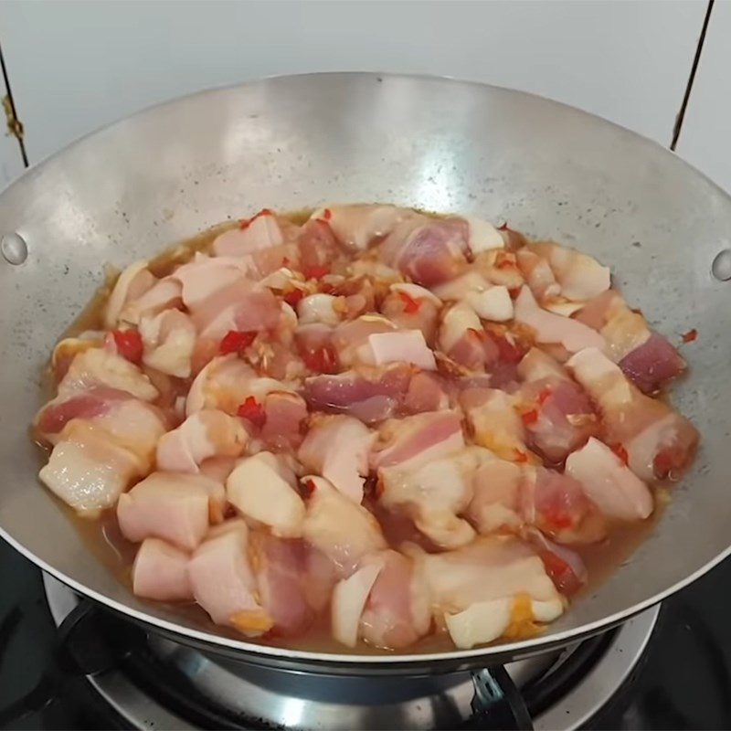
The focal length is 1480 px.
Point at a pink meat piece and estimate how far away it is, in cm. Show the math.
Pixel: (635, 418)
Opposite edges: (576, 354), (683, 470)
Size in pixels = sqrt((683 - 576)**2 + (470 - 354)**2) = 158 px
Physical size ~ 7.4 cm
Depth = focal length * physical size / size in pixels = 1480 * 7.4 / 158 = 69.3 cm
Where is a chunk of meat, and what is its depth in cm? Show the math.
Pixel: (490, 591)
Opposite edges: (426, 580), (561, 598)
Size in pixels = sqrt((561 - 426)**2 + (598 - 580)**2) = 136 px
Physical size ~ 5.7 cm
Depth = focal length * physical size / size in pixels = 1480 * 5.7 / 136 = 62.0 cm
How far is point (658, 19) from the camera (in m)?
0.782
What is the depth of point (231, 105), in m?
0.797
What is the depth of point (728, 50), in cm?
79.2
